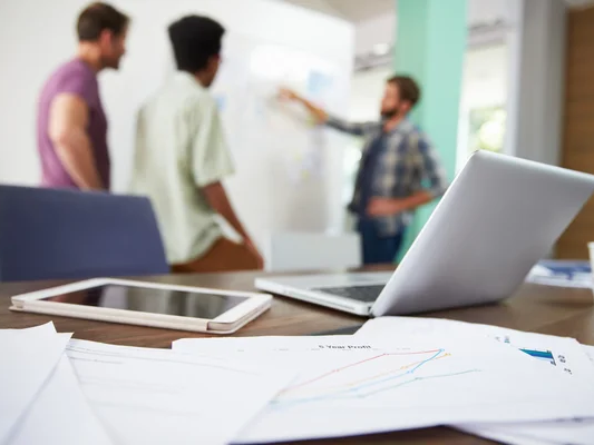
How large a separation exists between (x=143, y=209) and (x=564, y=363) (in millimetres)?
1105

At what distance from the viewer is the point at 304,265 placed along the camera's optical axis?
5.90 ft

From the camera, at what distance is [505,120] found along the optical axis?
4.25 metres

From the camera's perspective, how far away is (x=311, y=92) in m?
3.02

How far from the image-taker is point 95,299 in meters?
0.63

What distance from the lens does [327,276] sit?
40.9 inches

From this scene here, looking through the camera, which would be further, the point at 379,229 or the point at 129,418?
the point at 379,229

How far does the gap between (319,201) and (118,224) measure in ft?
6.55

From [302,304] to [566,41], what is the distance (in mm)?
4737

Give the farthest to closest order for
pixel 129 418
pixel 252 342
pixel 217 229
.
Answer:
pixel 217 229 → pixel 252 342 → pixel 129 418

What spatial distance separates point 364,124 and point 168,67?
1391 mm

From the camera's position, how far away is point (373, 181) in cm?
318

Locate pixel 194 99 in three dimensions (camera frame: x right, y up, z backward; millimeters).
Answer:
(-508, 610, -2434)

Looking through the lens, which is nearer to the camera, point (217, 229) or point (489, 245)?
point (489, 245)

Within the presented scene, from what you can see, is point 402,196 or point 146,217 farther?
point 402,196

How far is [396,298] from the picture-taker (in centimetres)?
65

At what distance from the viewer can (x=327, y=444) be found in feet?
0.94

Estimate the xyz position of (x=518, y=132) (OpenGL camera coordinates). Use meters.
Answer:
(1.91, 0.77, -4.18)

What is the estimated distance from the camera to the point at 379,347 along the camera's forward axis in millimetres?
463

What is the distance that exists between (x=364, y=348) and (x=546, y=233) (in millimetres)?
507

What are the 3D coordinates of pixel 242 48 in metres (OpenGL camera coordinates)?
(-0.30, 0.95, -2.68)

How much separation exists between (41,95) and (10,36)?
0.24m

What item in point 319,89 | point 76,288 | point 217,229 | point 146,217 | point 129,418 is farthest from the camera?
point 319,89
